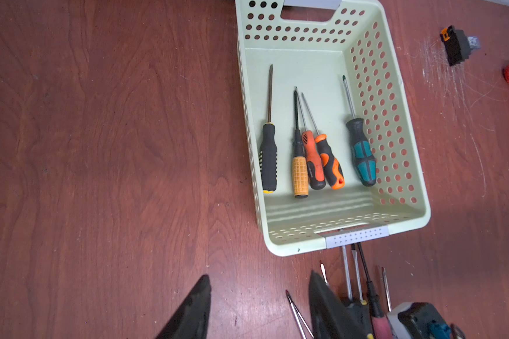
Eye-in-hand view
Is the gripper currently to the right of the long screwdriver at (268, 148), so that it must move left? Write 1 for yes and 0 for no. 0
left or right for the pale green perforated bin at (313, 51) Right, as far as I can tell.
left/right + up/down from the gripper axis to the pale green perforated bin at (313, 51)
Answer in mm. Shift 92 millimetres right and 105 millimetres up.
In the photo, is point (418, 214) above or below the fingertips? In the photo, point (418, 214) is above the fingertips.
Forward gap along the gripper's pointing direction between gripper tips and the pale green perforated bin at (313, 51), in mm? About 318 millimetres, forward only.
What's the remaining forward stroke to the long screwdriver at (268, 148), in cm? 19.3 centimetres in the pointing direction.
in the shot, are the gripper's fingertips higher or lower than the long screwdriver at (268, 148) The gripper's fingertips are lower in the shot.
